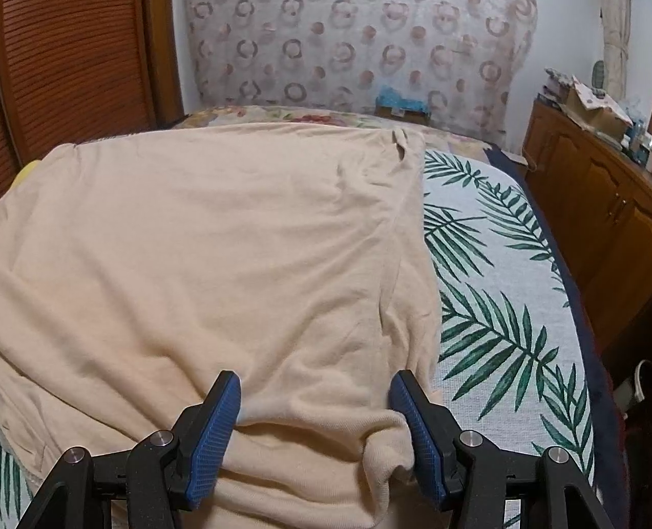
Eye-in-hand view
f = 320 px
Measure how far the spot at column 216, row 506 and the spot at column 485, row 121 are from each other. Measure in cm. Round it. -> Approximately 222 centimeters.
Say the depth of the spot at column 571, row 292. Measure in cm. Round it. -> Approximately 56 centimeters.
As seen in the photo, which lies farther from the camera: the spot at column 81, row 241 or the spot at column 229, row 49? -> The spot at column 229, row 49.
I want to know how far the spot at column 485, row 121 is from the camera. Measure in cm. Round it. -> Approximately 172 centimeters.
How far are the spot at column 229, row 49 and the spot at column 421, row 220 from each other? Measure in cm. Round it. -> Approximately 226 centimeters.
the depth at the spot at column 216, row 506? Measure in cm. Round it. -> Approximately 8 centimeters.
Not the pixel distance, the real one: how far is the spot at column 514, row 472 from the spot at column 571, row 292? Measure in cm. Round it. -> Approximately 71 centimeters.
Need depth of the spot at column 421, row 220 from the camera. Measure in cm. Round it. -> Approximately 19 centimeters.
